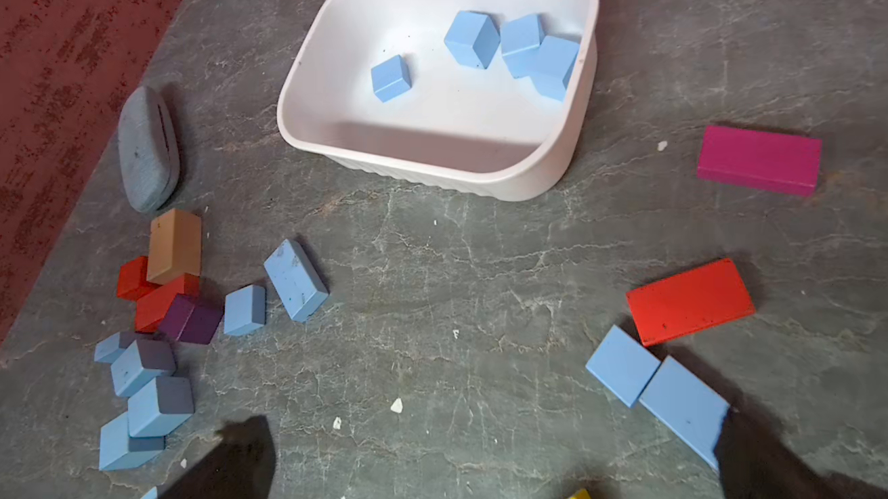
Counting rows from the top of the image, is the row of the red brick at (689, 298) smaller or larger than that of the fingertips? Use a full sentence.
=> The row number is smaller for the red brick at (689, 298).
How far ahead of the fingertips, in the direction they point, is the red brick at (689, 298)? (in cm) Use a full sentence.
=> Along the tool axis, the red brick at (689, 298) sits beyond the tool tip by 13.8 centimetres.
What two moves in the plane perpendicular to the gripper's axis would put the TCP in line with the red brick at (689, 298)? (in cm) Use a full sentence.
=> The in-plane displacement from the gripper axis to the red brick at (689, 298) amounts to 10.9 centimetres right and 7.5 centimetres down.
